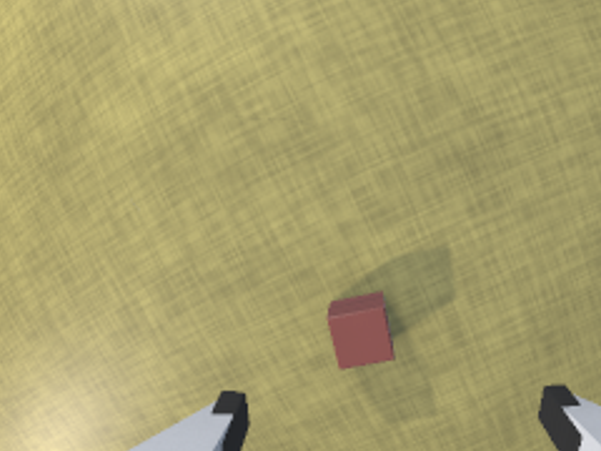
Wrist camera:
Measured in 3D, the distance from the block at (361, 331) to the spot at pixel (414, 131) is 4 inches.
Measured in 3D, the distance from the spot at pixel (116, 239) to the spot at pixel (261, 306) is 3 inches.
Measured in 3D, the distance from the spot at pixel (349, 244) to the spot at pixel (113, 136) is 5 inches.
Measured in 3D, the distance from the spot at pixel (414, 194) to the spot at pixel (116, 364) is 7 inches.
